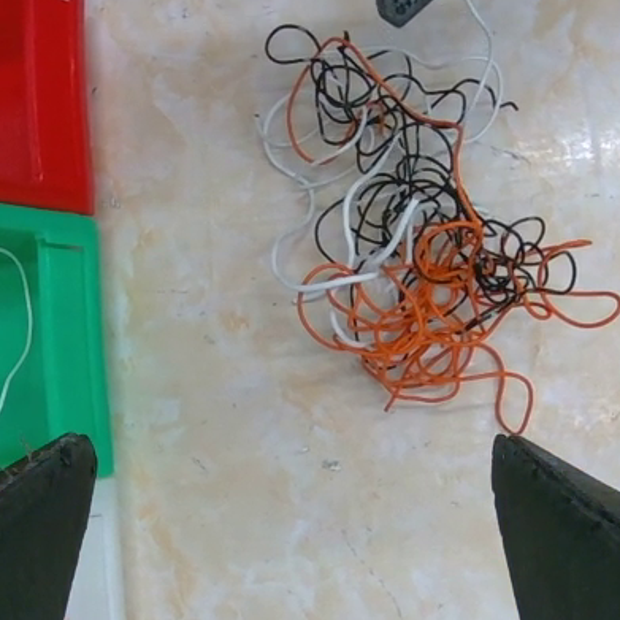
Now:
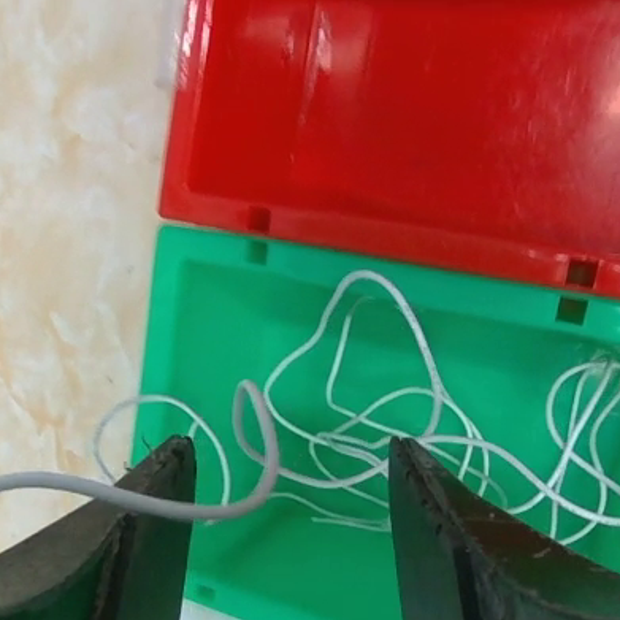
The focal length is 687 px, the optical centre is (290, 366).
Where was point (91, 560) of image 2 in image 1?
on the gripper
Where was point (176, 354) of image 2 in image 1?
out of view
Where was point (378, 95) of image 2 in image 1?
out of view
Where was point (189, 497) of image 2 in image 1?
on the gripper
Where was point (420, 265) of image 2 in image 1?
out of view
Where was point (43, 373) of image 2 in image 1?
out of view
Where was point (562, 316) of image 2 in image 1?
out of view
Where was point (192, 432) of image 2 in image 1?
out of view
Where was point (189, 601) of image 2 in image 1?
out of view
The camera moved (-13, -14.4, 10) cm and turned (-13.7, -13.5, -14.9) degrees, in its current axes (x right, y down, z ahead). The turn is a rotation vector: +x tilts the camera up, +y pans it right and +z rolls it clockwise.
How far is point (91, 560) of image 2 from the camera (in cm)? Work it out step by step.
Same point in image 1: it moves with the camera, so can't triangulate
Estimated depth: about 8.2 cm
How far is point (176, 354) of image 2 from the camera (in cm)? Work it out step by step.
Same point in image 1: out of view, so can't triangulate
Estimated depth: about 22.1 cm
